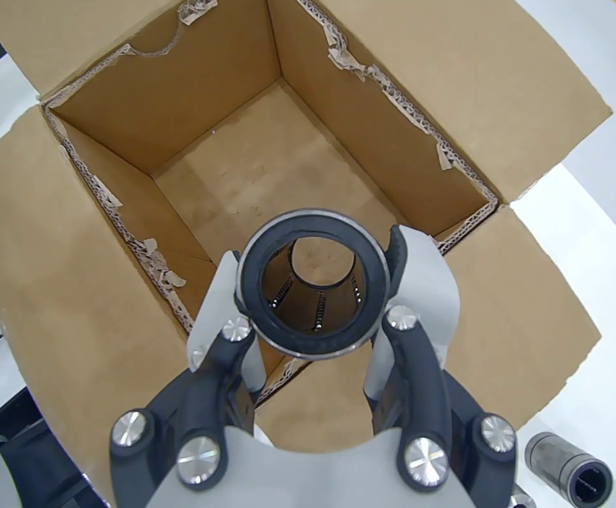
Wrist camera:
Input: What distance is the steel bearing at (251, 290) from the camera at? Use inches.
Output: About 3.8 inches.
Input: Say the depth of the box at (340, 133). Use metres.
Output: About 0.360 metres.
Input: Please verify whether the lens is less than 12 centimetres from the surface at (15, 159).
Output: No.
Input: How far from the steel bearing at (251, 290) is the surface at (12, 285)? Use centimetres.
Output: About 24.2 centimetres.
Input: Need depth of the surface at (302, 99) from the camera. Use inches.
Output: About 15.3 inches.
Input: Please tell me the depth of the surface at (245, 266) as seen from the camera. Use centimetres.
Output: About 9.6 centimetres.
